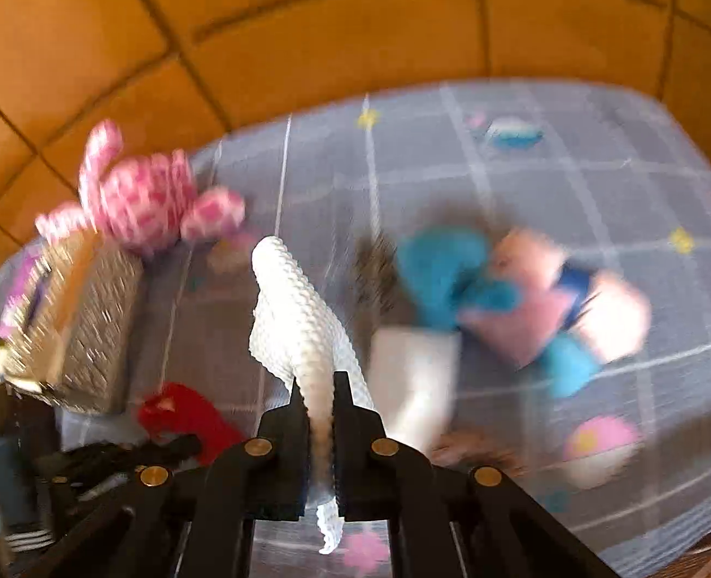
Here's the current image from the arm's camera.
Say whether point (184, 515) sits closer to the lens than point (538, 229) does. True or false?
true

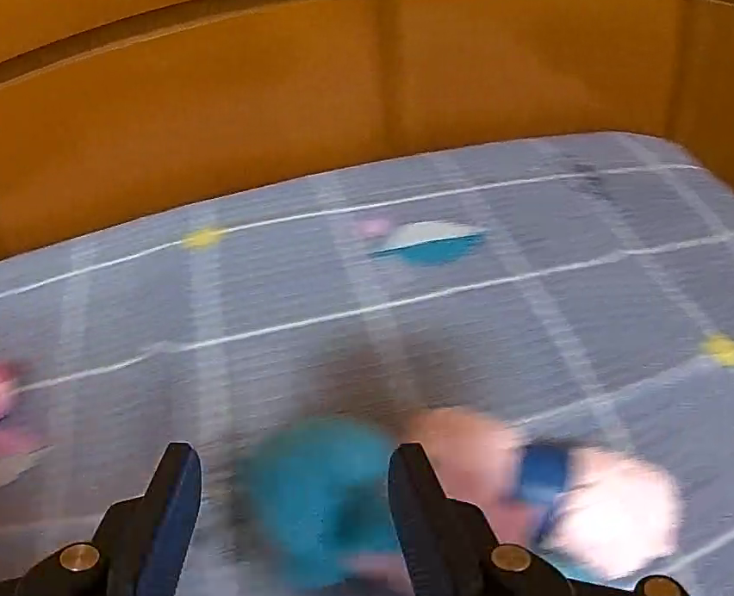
Say whether point (81, 96) sits closer to the lens than point (227, 553) does. True or false?
false

